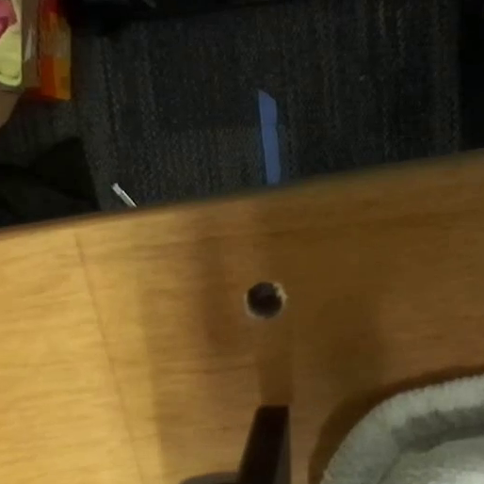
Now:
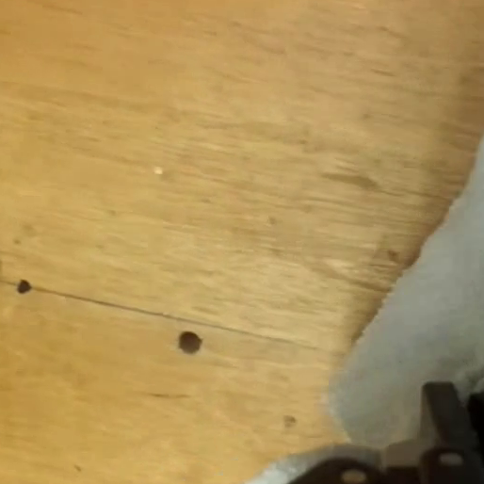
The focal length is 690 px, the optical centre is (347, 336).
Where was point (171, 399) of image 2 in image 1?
out of view
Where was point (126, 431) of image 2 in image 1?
out of view
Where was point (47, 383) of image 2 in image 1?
out of view
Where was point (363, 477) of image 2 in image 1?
on the gripper
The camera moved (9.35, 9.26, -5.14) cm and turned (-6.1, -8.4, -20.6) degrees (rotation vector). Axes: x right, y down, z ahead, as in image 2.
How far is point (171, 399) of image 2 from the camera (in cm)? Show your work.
In image 1: out of view, so can't triangulate
Estimated depth ≈ 27.4 cm
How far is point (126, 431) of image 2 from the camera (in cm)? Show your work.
In image 1: out of view, so can't triangulate
Estimated depth ≈ 28.4 cm
